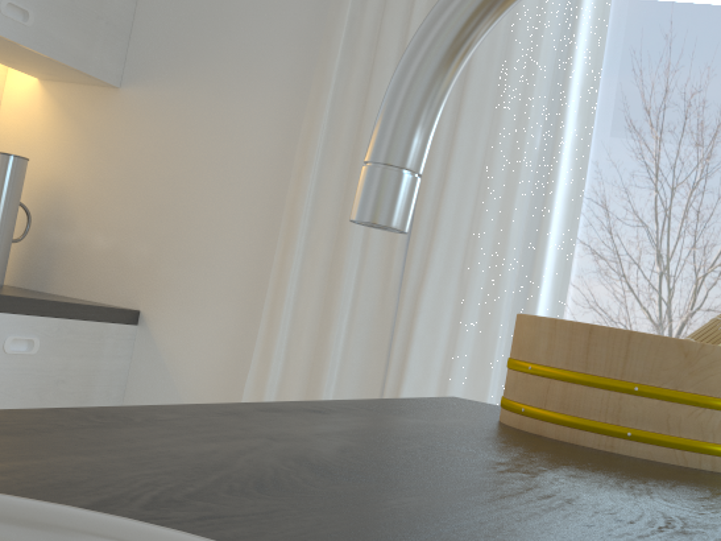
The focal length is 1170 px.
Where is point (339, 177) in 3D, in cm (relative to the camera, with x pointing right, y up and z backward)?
(-5, 24, -296)

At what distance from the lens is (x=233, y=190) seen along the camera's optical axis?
123 inches

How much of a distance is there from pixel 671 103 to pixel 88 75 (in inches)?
60.7

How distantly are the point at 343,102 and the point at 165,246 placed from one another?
25.3 inches

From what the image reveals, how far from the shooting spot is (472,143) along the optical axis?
2.82m

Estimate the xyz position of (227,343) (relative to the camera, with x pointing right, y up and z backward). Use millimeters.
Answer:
(-350, -192, -3099)

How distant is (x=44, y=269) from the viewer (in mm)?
3322

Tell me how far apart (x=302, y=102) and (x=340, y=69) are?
0.51ft

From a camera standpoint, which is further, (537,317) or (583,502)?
(537,317)

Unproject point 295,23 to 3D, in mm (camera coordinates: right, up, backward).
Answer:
(-173, 664, -3118)

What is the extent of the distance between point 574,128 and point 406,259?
0.51 m

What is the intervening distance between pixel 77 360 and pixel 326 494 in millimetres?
2395

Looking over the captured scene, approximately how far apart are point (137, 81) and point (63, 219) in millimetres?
442

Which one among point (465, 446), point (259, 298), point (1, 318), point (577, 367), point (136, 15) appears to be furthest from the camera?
point (136, 15)

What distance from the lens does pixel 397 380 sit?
2.80m

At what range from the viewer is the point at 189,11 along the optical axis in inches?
128

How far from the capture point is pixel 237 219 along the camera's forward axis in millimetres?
3123

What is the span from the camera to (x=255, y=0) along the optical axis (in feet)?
10.4

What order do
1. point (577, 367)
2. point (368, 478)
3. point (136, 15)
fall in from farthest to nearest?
1. point (136, 15)
2. point (577, 367)
3. point (368, 478)

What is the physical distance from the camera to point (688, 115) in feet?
9.26

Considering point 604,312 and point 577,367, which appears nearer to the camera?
point 577,367

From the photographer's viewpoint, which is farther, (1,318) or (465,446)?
(1,318)

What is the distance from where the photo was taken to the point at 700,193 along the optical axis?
280cm
